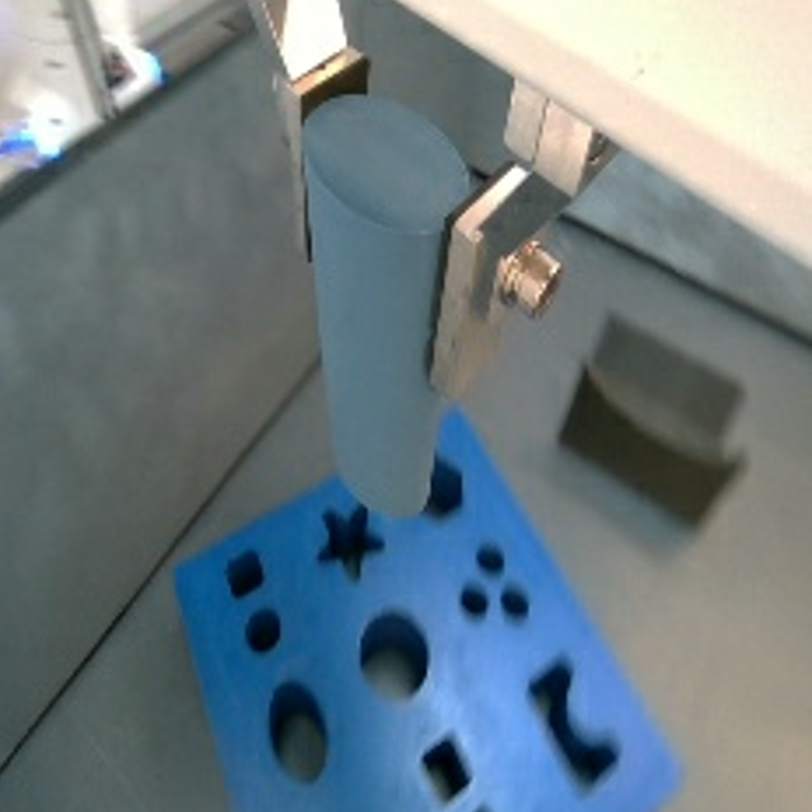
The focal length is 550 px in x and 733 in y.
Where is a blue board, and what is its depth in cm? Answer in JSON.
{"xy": [442, 680], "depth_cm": 33.0}
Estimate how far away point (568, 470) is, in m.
0.461
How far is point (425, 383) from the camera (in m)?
0.147
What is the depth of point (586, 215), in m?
0.607
